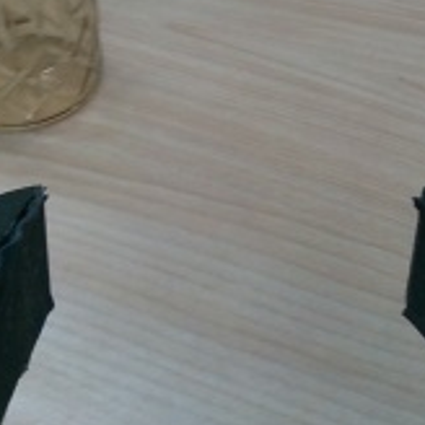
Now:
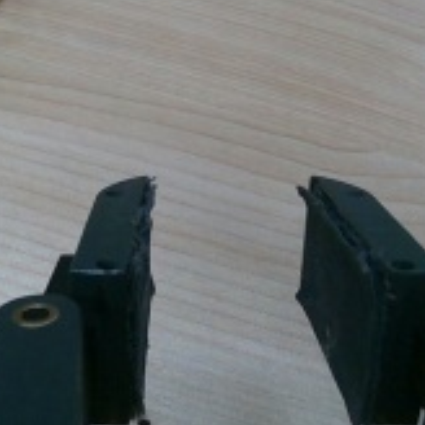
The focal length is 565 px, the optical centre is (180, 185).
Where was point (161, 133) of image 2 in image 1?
[248, 236]
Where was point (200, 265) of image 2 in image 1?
[290, 375]
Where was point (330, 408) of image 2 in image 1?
out of view
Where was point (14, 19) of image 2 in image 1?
[106, 114]
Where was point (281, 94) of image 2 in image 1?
[362, 200]
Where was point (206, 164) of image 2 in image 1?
[292, 270]
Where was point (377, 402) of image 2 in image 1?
on the gripper
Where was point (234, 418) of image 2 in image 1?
out of view
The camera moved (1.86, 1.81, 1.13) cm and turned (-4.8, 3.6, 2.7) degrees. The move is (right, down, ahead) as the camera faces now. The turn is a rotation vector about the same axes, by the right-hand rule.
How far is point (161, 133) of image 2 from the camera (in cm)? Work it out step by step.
In image 1: (248, 236)
Lens distortion: small
Corrected for the turn = (248, 236) rotated by (4.8, -3.6, -2.7) degrees = (213, 186)
Shift in y = 186 − 133 = 53 px
Pixels from centre = 186 − 185 = 1 px
Depth = (focal length × move down − pixels from centre × move ahead) ÷ shift = (565 × 1.81 − 1 × 1.13) ÷ 53 = (1022.65 − 1.13) ÷ 53 = 1021.52 ÷ 53 = 19.3 cm
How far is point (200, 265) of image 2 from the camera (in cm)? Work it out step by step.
In image 1: (290, 375)
Lens distortion: small
Corrected for the turn = (290, 375) rotated by (4.8, -3.6, -2.7) degrees = (259, 318)
Shift in x = 259 − 200 = 59 px
Pixels from centre = 259 − 180 = 79 px
Depth = (focal length × move right − pixels from centre × move ahead) ÷ shift = (565 × 1.86 − 79 × 1.13) ÷ 59 = (1050.9 − 89.27) ÷ 59 = 961.63 ÷ 59 = 16.3 cm
